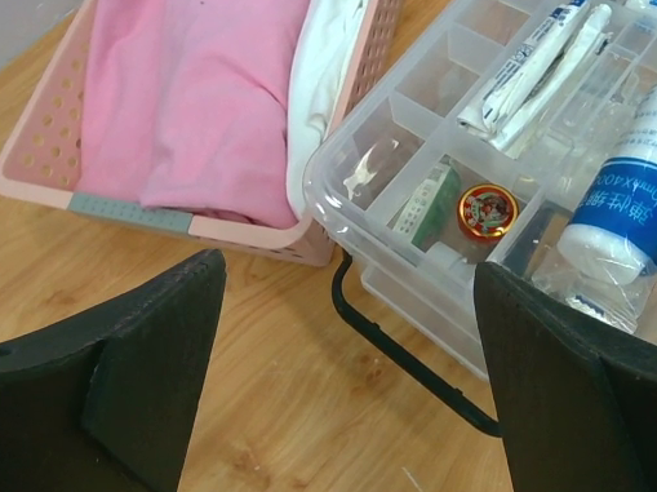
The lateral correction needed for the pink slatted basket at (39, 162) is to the left.
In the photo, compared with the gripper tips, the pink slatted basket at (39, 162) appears higher.
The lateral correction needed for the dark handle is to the right.
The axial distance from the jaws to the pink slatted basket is 14.6 centimeters.
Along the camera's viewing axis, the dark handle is 28.9 centimeters out.
